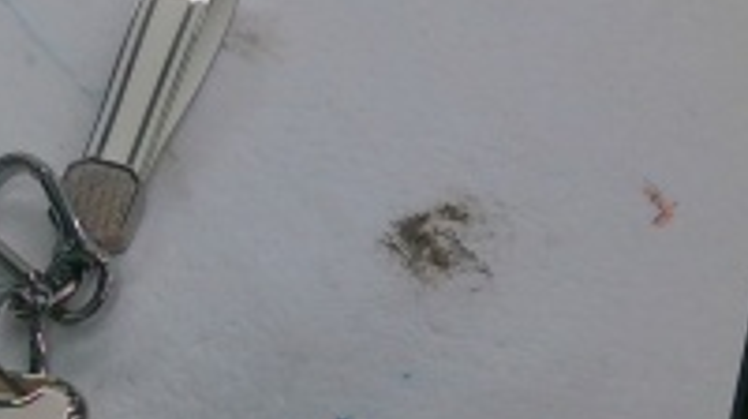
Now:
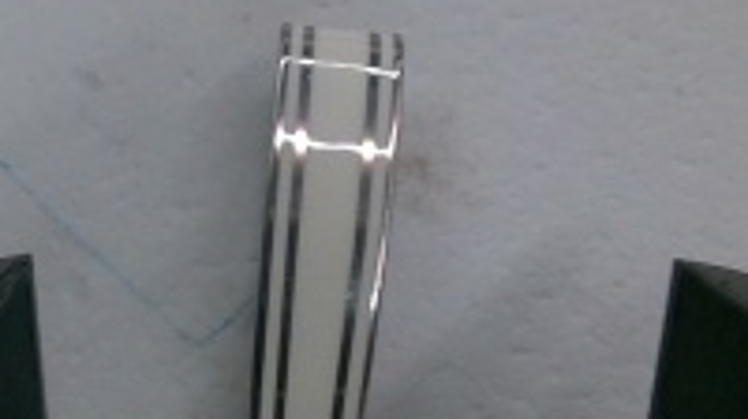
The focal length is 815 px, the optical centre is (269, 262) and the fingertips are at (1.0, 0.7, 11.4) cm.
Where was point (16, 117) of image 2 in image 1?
out of view
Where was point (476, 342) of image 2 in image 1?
[264, 123]
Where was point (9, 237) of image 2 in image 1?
out of view
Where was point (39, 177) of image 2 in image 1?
[25, 9]
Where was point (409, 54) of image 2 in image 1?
out of view
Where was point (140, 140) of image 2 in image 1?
[90, 2]
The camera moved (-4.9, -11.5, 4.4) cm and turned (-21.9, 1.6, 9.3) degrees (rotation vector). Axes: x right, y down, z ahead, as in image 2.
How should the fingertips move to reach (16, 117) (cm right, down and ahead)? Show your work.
In image 1: out of view, so can't triangulate
Depth by eye ≈ 13.0 cm
Right of the camera = (x - centre x) · depth / focal length = (16 - 269) · 13.0 / 815 = -4.0 cm
Down from the camera = (y - centre y) · depth / focal length = (117 - 262) · 13.0 / 815 = -2.3 cm
Offset = (right, down, depth) - fingertips = (-4.0, -2.3, 13.0) - (1.0, 0.7, 11.4) = (-5.0, -3.0, 1.6) cm
Would closing now pinch that exact spot? no
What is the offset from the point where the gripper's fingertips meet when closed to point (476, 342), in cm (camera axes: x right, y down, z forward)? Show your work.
In image 1: (264, 123)
Lens distortion: small
Corrected for the turn = (264, 123) rotated by (21.9, -1.6, -9.3) degrees = (184, -232)
Parallax in y = -232 - 342 = -574 px
Pixels from centre = -232 - 262 = -494 px
Depth = (focal length · move down - pixels from centre · move ahead) / parallax = (815 · (-11.5) - (-494) · 4.4) / (-574) = (-9372.5 - (-2173.6)) / (-574) = -7198.9 / (-574) = 12.5 cm
Right of the camera = (x - centre x) · depth / focal length = (476 - 269) · 12.5 / 815 = 3.2 cm
Down from the camera = (y - centre y) · depth / focal length = (342 - 262) · 12.5 / 815 = 1.2 cm
Offset = (right, down, depth) - fingertips = (3.2, 1.2, 12.5) - (1.0, 0.7, 11.4) = (2.2, 0.5, 1.1) cm
Would closing now pinch that exact spot? maybe
